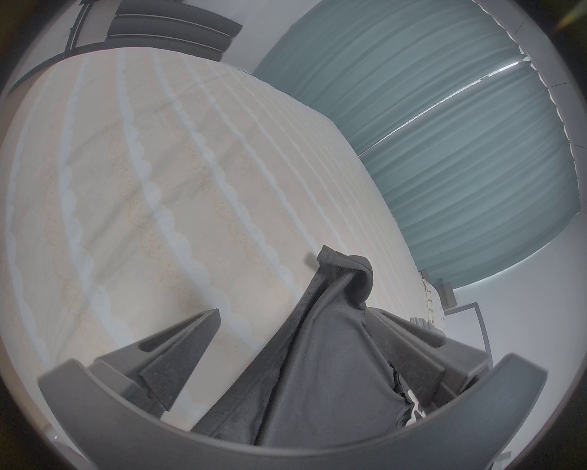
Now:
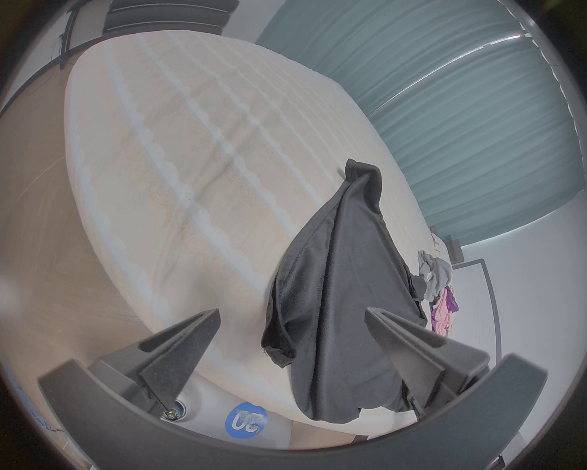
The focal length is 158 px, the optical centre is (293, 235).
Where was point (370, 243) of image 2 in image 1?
[342, 368]
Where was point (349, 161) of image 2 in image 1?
[325, 250]
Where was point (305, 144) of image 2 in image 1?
[250, 224]
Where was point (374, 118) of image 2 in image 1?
[368, 156]
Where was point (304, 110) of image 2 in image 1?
[270, 155]
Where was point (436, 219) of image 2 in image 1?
[428, 263]
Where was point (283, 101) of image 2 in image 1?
[234, 142]
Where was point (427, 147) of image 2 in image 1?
[422, 188]
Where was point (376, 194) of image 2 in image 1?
[363, 294]
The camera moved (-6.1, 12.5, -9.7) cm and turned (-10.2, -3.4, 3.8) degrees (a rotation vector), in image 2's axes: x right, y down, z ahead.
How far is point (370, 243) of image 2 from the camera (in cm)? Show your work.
In image 1: (342, 368)
Lens distortion: too large to triangulate
Depth ≈ 28.9 cm
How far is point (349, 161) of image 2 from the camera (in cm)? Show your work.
In image 1: (325, 250)
Lens distortion: too large to triangulate
Depth ≈ 27.5 cm
